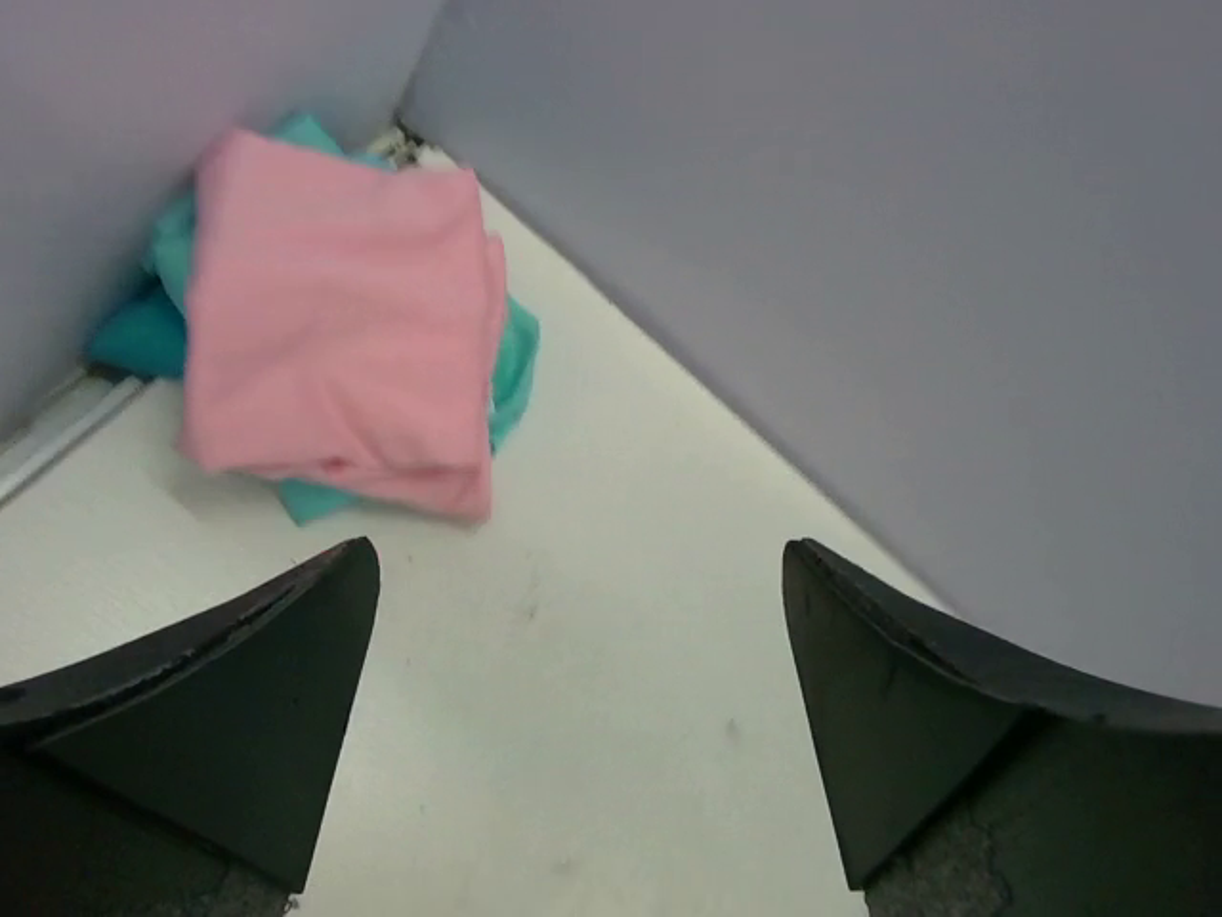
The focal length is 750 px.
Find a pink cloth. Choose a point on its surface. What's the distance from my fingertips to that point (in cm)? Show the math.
Where the fingertips would meet: at (581, 553), depth: about 14.9 cm
Pink cloth: at (346, 297), depth: about 41.8 cm
Ahead = object depth - fingertip depth = 41.8 - 14.9 = 26.9 cm
Right of the fingertips: about -14.1 cm
Down from the fingertips: about -11.2 cm
Total distance = sqrt(ahead^2 + right^2 + down^2) = sqrt(26.9^2 + (-14.1)^2 + (-11.2)^2) = 32.4 cm
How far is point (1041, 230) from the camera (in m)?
0.466
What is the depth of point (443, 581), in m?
0.503
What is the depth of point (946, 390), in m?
0.594
